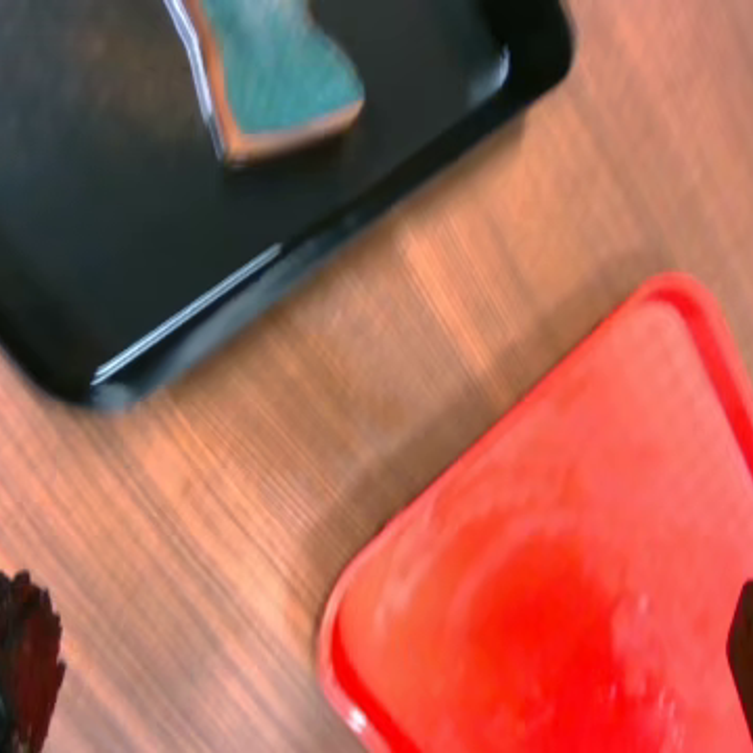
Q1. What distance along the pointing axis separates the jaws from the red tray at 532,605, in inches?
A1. around 7.9 in

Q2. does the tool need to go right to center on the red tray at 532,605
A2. yes

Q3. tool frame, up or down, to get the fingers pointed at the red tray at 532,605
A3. down

